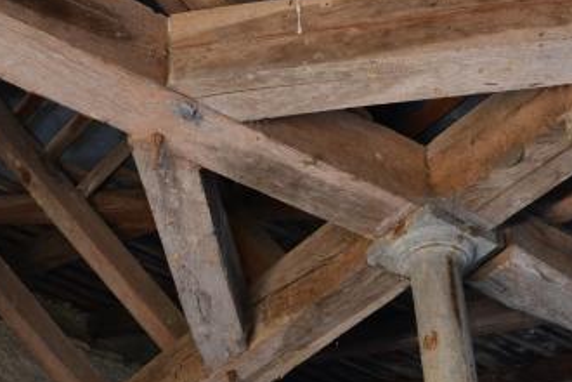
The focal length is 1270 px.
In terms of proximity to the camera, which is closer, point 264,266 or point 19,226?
point 264,266

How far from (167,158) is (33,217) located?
115cm

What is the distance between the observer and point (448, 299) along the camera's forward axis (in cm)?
236

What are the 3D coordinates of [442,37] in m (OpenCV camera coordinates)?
(0.25, -0.25, 2.05)

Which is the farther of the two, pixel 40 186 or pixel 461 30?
pixel 40 186

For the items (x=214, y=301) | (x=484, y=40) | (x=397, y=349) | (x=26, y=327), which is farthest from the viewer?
(x=397, y=349)

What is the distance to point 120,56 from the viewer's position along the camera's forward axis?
6.62 feet

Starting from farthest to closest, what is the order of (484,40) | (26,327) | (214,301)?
(26,327) > (214,301) > (484,40)

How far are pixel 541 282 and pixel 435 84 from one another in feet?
2.04

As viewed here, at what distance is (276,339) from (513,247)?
0.53 metres

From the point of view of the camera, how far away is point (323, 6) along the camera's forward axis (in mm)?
2098

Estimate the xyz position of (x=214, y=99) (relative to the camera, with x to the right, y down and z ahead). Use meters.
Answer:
(-0.12, -0.15, 2.09)

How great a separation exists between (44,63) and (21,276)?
5.74ft

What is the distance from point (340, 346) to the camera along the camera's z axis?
3.71 metres

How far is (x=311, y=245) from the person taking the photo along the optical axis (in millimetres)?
2640

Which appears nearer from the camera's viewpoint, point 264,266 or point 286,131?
point 286,131

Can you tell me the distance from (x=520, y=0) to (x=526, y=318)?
4.33ft

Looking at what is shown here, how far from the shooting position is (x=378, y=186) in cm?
231

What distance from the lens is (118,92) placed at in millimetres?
2050

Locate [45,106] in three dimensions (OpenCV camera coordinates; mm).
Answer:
(-559, -195, 2987)

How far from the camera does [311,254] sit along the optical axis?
2.63m

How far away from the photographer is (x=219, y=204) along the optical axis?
2.45 meters

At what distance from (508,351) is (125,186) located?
125 centimetres
